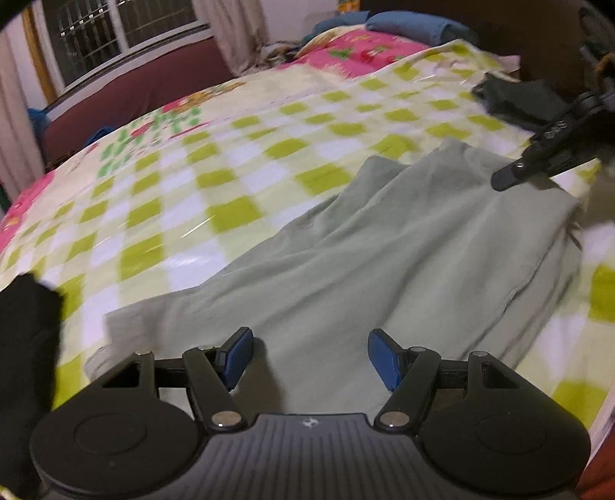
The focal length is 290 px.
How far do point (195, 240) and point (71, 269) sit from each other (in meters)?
0.196

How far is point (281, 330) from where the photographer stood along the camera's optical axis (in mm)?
160

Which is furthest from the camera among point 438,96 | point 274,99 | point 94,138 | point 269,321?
point 94,138

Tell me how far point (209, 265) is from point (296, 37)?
2394mm

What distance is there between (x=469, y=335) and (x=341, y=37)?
1.146m

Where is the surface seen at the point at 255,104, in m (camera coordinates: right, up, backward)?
(-0.135, 0.398, -0.620)

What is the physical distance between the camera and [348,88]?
611mm

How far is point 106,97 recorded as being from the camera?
1.400 metres

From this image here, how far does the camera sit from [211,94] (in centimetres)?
86.3

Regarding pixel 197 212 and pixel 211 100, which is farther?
pixel 211 100

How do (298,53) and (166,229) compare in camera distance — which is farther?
(298,53)

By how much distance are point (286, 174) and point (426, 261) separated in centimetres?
22.1

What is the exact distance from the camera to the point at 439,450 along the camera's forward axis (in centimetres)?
4.7

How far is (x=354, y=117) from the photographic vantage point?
1.517 feet

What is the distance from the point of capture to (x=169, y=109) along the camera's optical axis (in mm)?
859

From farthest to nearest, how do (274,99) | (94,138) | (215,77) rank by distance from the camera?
1. (215,77)
2. (94,138)
3. (274,99)

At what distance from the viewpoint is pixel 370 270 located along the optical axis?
17.4cm

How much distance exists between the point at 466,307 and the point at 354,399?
0.080 meters

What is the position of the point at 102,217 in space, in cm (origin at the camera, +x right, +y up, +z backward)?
(-32.8, 7.8, -36.3)

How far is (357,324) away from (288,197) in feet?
0.603

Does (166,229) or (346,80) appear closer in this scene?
(166,229)

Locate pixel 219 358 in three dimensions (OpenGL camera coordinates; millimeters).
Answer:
(-36, -35, -105)

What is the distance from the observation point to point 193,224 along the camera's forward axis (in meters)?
0.292
